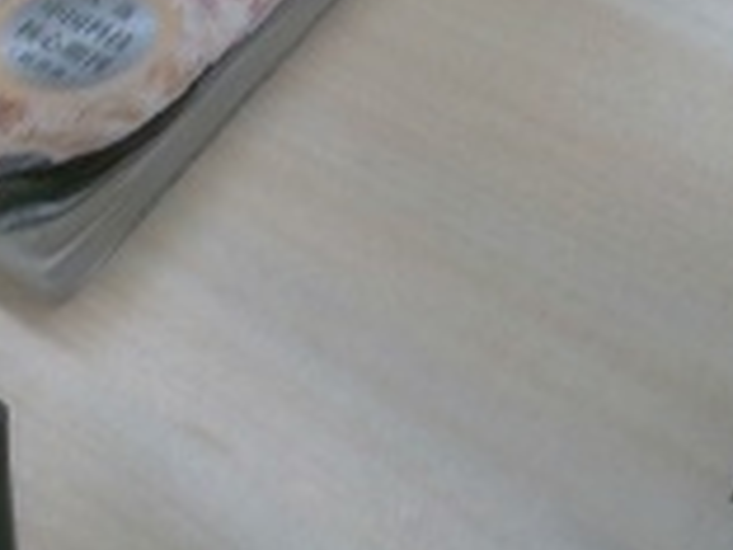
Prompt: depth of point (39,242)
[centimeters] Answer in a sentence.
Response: The range from the camera to point (39,242) is 13.4 cm.

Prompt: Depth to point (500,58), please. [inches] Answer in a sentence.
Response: Point (500,58) is at a depth of 6.4 in.

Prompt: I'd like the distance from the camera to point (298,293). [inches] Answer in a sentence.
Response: The distance from the camera to point (298,293) is 5.5 in.

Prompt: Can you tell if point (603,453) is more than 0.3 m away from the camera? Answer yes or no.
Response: no

